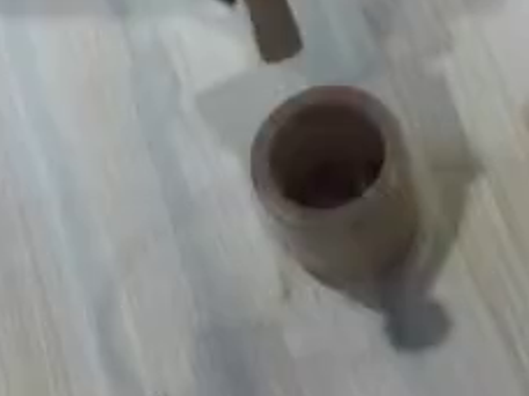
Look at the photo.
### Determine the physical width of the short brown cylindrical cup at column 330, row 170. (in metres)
Around 0.055 metres.

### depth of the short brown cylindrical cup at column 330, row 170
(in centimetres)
Around 35.6 centimetres.

